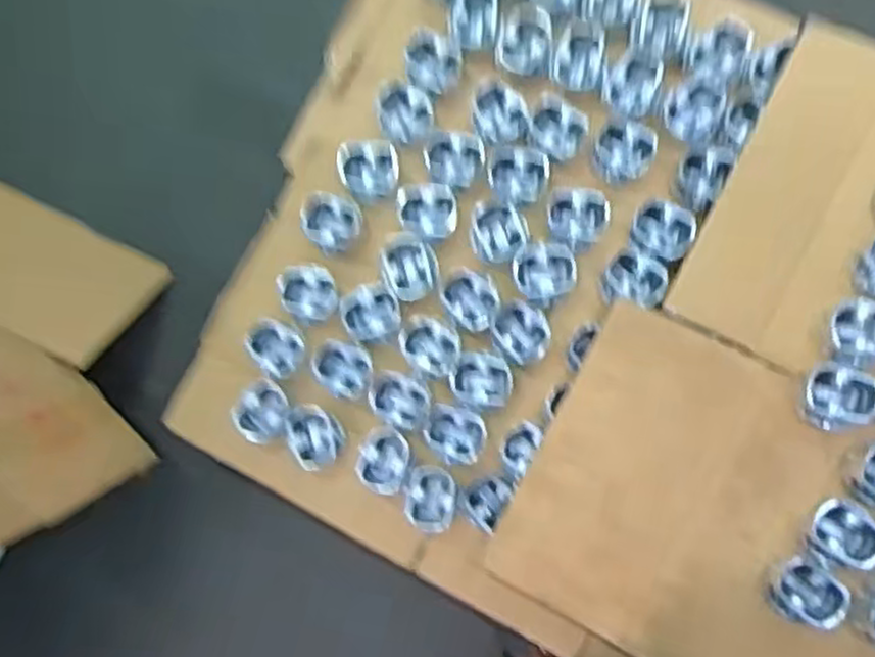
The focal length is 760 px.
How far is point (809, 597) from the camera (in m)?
0.833
